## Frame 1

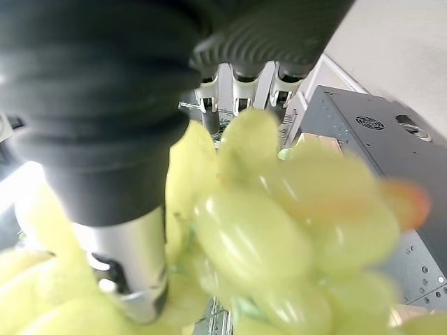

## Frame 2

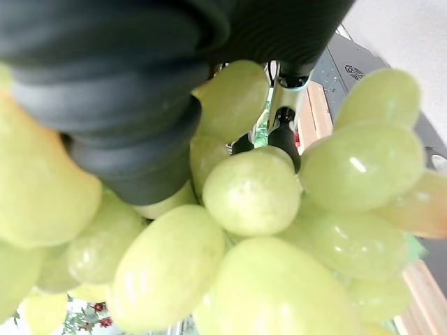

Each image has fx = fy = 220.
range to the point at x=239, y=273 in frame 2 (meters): 0.063
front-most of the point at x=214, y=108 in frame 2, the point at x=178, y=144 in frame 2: point at x=178, y=144 in frame 2
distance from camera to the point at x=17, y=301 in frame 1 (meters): 0.068
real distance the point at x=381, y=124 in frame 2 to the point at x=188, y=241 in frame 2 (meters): 0.071
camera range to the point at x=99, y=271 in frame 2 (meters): 0.066
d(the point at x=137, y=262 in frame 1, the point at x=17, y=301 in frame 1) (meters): 0.040
